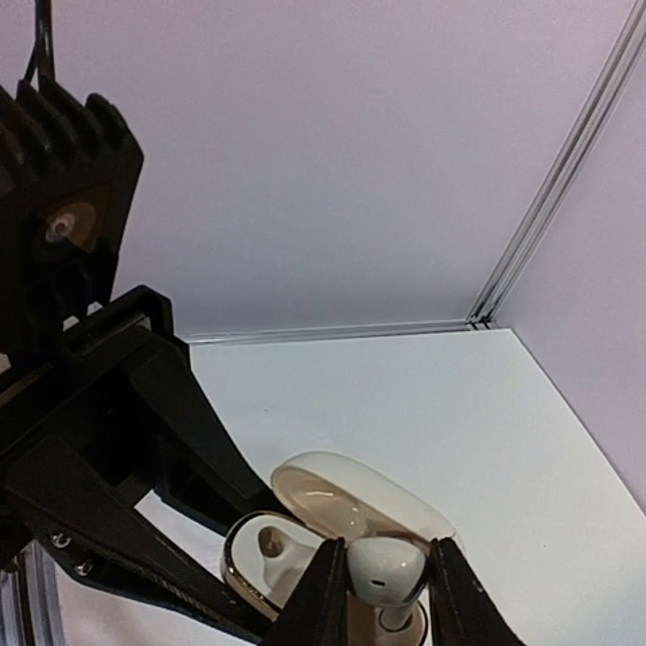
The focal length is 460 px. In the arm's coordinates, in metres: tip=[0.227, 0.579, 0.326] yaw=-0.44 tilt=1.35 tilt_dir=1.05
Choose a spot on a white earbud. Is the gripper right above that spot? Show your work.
White earbud: pixel (386, 565)
Spot straight below the gripper: (386, 558)
Error right in the image: about -0.001 m
Error up in the image: about -0.004 m
Image right, in the arm's axes = (cos(yaw), sin(yaw)) = (cos(-0.44), sin(-0.44)) = (0.905, -0.426)
Image up, in the arm's axes = (-sin(yaw), cos(yaw)) = (0.426, 0.905)
Move = error right * image right + error up * image up = -0.001 * (0.905, -0.426) + (-0.004) * (0.426, 0.905) = (-0.003, -0.003) m
New position = tip + move = (0.227, 0.579) + (-0.003, -0.003) = (0.224, 0.576) m
Length of the move = sqrt((-0.003)^2 + (-0.003)^2) = 0.004 m
Lined up (within 0.02 m)? 0.004 < 0.02, so yes
